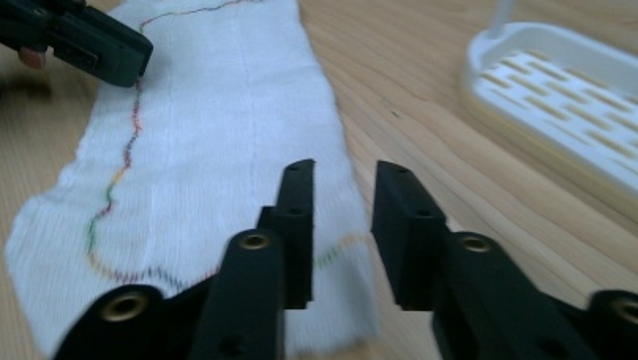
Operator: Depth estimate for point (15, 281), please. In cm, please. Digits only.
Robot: 14.2
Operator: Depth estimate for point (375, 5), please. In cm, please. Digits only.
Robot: 26.5
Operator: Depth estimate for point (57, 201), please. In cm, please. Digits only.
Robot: 16.4
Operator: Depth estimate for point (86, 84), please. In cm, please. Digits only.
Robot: 22.2
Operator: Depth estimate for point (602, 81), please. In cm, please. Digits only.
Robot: 18.0
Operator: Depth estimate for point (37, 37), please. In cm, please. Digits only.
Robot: 17.3
